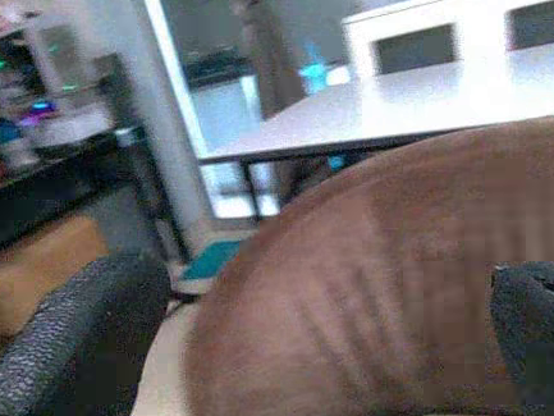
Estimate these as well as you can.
Question: Which has the larger depth value, the spot at pixel 540,284 or the spot at pixel 234,398? Use a full sentence.
Answer: Comparing the spot at pixel 234,398 and the spot at pixel 540,284, the more distant object is the spot at pixel 234,398.

Question: Which has the larger depth value, the spot at pixel 456,13 or the spot at pixel 237,388? Use a full sentence.
Answer: Comparing the spot at pixel 237,388 and the spot at pixel 456,13, the more distant object is the spot at pixel 456,13.

Question: Could you estimate how far the spot at pixel 379,220 is from the camera? Use a full sentence.
Answer: In this image, the depth of the spot at pixel 379,220 is roughly 70.2 cm.

Question: How distant is the spot at pixel 456,13 from the spot at pixel 319,344? Reply in plain English.
Answer: Straight-line distance, the spot at pixel 319,344 to the spot at pixel 456,13: 99.1 cm.

Question: If you measured straight from the spot at pixel 507,245 to the spot at pixel 234,398 with a ruler, what would you get? Use a full sentence.
Answer: The spot at pixel 507,245 and the spot at pixel 234,398 are 38.7 cm apart.

Question: Depth estimate for the spot at pixel 319,344, please. Use a full sentence.
Answer: The camera sees the spot at pixel 319,344 at a depth of 66.1 cm.

